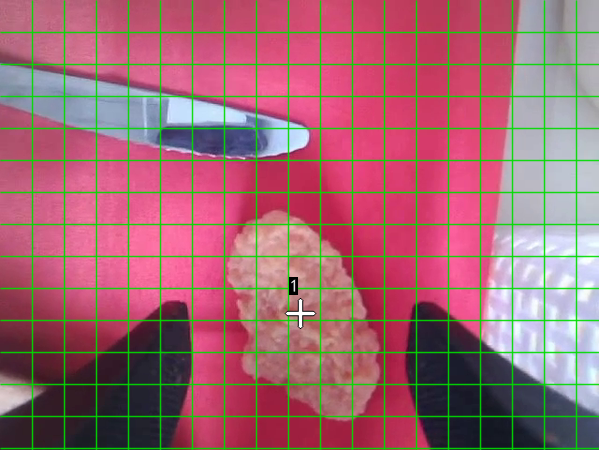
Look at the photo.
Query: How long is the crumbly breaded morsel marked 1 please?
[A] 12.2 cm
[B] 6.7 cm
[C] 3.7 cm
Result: [B] 6.7 cm
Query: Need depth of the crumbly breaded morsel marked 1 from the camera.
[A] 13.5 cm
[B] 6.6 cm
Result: [A] 13.5 cm
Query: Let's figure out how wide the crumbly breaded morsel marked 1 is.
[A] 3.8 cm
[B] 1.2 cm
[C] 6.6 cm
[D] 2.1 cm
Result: [A] 3.8 cm
